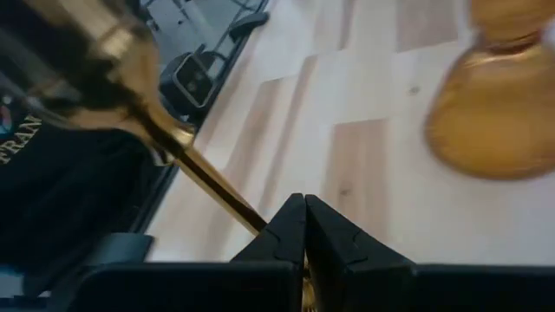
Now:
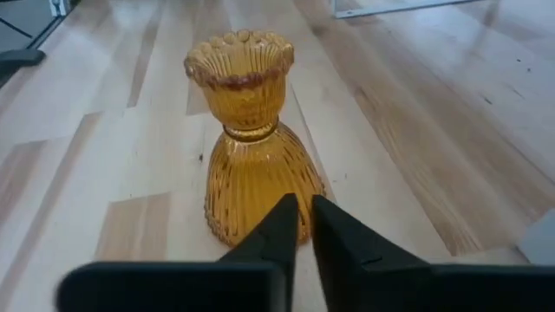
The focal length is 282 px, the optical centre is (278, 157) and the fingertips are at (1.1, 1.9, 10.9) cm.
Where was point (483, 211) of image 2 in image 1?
out of view
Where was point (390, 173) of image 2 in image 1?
out of view
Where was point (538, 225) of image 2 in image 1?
out of view
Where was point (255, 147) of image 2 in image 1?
[508, 65]
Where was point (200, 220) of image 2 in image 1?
[419, 143]
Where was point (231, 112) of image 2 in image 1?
[496, 19]
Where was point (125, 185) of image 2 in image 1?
[346, 111]
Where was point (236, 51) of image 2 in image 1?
out of view
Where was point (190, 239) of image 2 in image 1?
[411, 159]
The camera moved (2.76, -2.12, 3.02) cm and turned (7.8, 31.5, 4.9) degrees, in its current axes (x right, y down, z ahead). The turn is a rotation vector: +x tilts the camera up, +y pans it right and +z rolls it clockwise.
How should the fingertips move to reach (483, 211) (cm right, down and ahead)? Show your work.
Match in image 1: out of view, so can't triangulate
Depth: about 14.5 cm
Right of the camera: about 10.7 cm
Down from the camera: about 2.8 cm
Offset = (right, down, depth) - fingertips = (10.7, 2.8, 14.5) - (1.1, 1.9, 10.9) = (9.6, 0.9, 3.6) cm
Between the fingers? no
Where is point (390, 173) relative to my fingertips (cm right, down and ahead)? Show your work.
Match in image 1: out of view, so can't triangulate
Depth: about 16.6 cm
Right of the camera = (x - centre x) * depth / focal length = (390 - 278) * 16.6 / 282 = 6.6 cm
Down from the camera = (y - centre y) * depth / focal length = (173 - 157) * 16.6 / 282 = 0.9 cm
Offset = (right, down, depth) - fingertips = (6.6, 0.9, 16.6) - (1.1, 1.9, 10.9) = (5.5, -1.0, 5.7) cm
Between the fingers? no
